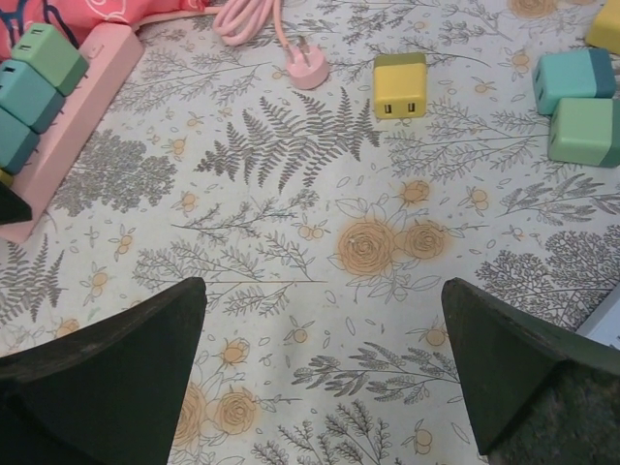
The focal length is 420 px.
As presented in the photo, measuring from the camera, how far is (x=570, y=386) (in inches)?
2.80

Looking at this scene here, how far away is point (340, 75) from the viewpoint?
0.368 meters

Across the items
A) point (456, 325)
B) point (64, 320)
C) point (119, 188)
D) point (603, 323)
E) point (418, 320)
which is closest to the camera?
point (456, 325)

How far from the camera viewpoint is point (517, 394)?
9.1cm

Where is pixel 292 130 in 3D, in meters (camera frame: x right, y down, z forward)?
(-0.015, -0.086, 0.355)

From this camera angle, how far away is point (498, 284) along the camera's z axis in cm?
26.9

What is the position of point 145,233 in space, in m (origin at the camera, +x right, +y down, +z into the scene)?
(-0.134, 0.001, 0.346)

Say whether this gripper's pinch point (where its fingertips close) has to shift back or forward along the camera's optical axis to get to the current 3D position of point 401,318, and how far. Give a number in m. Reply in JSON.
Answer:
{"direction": "forward", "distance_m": 0.126}

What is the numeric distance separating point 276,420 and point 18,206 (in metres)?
0.269

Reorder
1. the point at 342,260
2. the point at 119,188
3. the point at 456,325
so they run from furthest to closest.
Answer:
the point at 119,188
the point at 342,260
the point at 456,325

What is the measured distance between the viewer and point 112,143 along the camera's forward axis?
1.291 ft

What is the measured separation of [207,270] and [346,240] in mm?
107

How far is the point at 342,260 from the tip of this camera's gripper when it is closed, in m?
0.152

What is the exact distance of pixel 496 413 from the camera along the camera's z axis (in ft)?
0.334

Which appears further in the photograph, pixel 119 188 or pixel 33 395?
pixel 119 188

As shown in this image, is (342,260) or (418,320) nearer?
(418,320)

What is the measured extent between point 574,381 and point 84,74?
454mm

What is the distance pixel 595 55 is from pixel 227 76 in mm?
301

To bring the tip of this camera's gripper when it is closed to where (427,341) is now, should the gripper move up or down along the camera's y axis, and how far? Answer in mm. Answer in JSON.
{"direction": "down", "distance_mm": 50}

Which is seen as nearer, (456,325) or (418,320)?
(456,325)

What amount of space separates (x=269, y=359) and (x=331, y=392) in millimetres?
47

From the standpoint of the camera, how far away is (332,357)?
275 millimetres

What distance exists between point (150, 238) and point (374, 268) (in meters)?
0.182

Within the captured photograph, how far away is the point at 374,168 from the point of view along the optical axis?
1.062 ft

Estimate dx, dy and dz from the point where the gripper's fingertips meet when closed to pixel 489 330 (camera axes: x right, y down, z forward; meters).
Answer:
(0.042, 0.005, -0.043)

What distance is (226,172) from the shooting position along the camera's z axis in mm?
353

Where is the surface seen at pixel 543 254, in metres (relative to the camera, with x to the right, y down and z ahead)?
(0.155, 0.014, 0.270)
